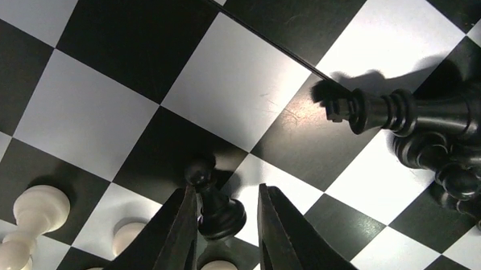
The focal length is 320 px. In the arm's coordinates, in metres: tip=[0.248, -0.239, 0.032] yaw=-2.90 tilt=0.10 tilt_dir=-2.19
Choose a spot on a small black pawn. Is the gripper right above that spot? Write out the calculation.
Small black pawn: at (221, 219)
Spot straight below the gripper: (228, 204)
Error right in the image ≈ -0.003 m
Error up in the image ≈ -0.003 m
Image right, in the arm's axes = (cos(yaw), sin(yaw)) = (cos(-2.90), sin(-2.90)) = (-0.971, -0.239)
Image up, in the arm's axes = (-sin(yaw), cos(yaw)) = (0.239, -0.971)
Move = error right × image right + error up × image up = -0.003 × (-0.971, -0.239) + (-0.003) × (0.239, -0.971) = (0.002, 0.004) m
Goal = tip + move = (0.248, -0.239) + (0.002, 0.004) = (0.250, -0.235) m
Length of the move = √(0.002² + 0.004²) = 0.004 m
Lined up (within 0.02 m)? 0.004 < 0.02, so yes
